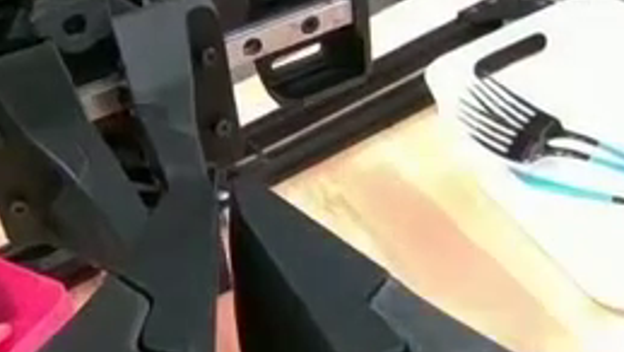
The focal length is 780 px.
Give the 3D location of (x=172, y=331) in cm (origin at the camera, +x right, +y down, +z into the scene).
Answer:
(-1.2, 1.3, 6.5)

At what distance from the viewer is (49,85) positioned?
0.197 meters

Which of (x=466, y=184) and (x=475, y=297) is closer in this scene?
(x=475, y=297)

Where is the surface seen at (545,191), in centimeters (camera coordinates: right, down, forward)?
(14.4, 0.8, 53.3)

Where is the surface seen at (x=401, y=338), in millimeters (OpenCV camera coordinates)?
(7, 13, 68)

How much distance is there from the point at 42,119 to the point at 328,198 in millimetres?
434

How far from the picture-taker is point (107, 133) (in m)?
0.223

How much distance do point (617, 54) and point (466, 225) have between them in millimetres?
150

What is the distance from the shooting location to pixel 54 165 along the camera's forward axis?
189 mm

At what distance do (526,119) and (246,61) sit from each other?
36.5 centimetres

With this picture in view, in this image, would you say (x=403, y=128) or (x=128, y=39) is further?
(x=403, y=128)

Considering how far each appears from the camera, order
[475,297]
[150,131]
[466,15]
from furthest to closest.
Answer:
[466,15] → [475,297] → [150,131]

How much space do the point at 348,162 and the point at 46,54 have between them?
45.9 centimetres

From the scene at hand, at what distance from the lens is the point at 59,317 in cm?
50.1

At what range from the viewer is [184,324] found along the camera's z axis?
67 mm

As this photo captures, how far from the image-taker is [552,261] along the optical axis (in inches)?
20.19

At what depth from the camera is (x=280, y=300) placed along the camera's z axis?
79mm

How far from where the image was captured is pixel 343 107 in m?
0.693

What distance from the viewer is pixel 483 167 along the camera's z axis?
54.1 cm

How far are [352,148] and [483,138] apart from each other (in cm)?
12.9

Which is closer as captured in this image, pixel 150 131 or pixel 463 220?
pixel 150 131

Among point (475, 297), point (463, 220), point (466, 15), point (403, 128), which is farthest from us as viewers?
point (466, 15)

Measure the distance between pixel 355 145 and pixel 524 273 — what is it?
19.5cm
